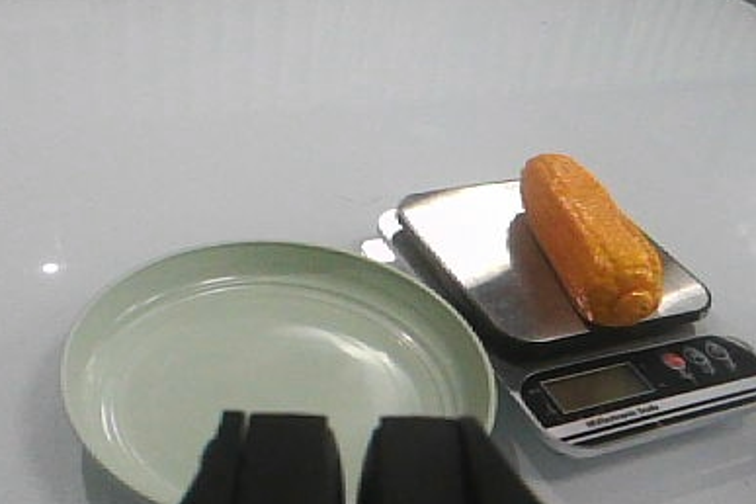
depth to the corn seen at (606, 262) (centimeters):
46.2
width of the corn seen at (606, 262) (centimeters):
4.4
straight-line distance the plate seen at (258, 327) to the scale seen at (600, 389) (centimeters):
17.2
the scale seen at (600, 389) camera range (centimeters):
46.0
